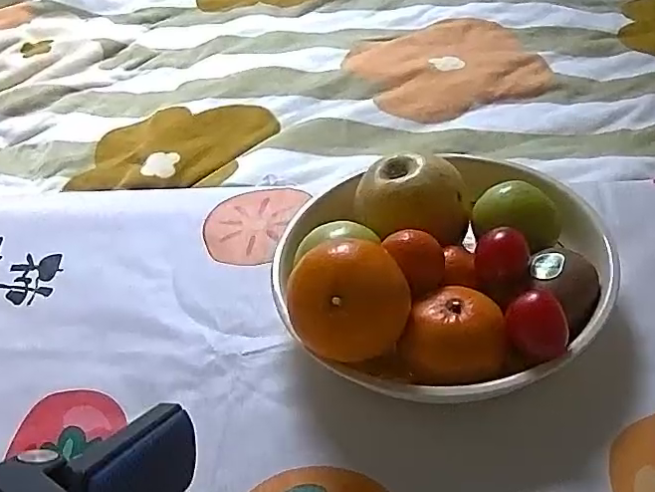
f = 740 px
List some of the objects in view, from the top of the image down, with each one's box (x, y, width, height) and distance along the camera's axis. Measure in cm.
green fruit: [354, 154, 117, 92], 43.6 cm
green fruit: [473, 179, 88, 72], 43.9 cm
orange fruit: [202, 188, 108, 78], 51.1 cm
green fruit: [293, 219, 86, 47], 42.0 cm
red cherry tomato: [474, 227, 57, 62], 40.2 cm
orange fruit: [382, 229, 63, 70], 39.5 cm
orange fruit: [286, 240, 125, 124], 35.1 cm
orange fruit: [441, 246, 39, 43], 41.1 cm
dark brown fruit: [529, 247, 72, 89], 40.2 cm
orange fruit: [398, 286, 111, 98], 37.0 cm
red cherry tomato: [505, 289, 64, 75], 37.0 cm

